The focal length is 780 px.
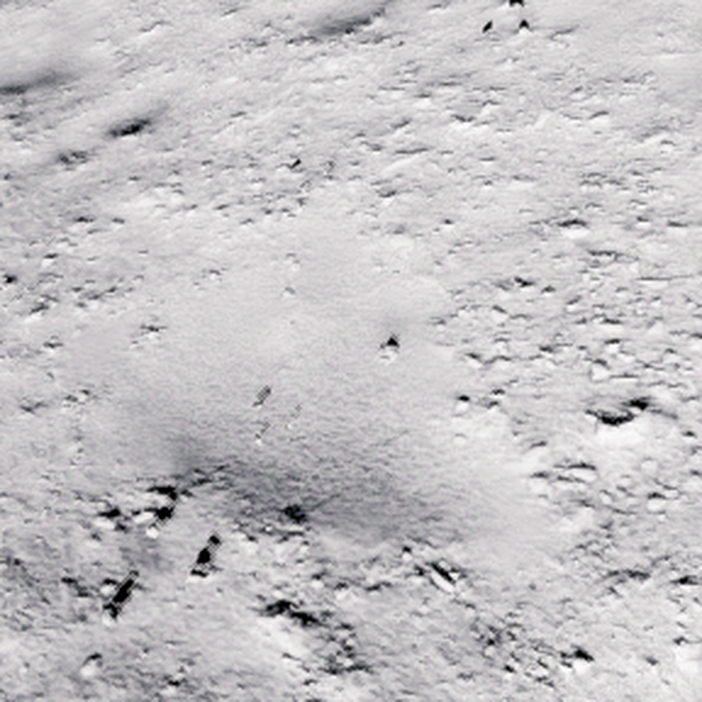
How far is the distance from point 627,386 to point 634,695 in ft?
2.85

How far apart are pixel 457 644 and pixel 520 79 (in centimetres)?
264

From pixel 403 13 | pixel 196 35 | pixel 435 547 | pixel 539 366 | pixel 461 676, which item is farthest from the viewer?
pixel 196 35

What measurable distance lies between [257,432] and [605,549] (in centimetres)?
110

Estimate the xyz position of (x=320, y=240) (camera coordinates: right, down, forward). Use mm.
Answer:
(-147, -471, 3329)

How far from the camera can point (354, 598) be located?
2.27 m

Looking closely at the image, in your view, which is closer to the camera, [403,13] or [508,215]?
[508,215]

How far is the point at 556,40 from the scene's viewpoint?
396 cm

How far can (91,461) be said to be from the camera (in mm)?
2700

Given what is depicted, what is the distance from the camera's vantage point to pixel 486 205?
10.7ft

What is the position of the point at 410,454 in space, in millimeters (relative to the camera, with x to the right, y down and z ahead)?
(164, 321, 2534)

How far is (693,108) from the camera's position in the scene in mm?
3392

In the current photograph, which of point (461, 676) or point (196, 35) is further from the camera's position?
point (196, 35)

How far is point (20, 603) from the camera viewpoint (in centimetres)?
231

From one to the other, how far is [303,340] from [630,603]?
4.38 ft

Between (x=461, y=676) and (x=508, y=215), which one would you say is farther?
(x=508, y=215)

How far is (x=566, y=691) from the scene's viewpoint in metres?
2.14

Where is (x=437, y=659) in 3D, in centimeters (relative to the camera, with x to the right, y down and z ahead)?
(21, 82, 218)

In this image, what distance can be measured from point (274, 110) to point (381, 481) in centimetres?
241

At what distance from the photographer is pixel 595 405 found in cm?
254

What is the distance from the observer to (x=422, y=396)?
268cm

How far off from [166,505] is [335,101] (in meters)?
2.41

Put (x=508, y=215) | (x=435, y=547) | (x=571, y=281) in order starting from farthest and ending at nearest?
(x=508, y=215)
(x=571, y=281)
(x=435, y=547)
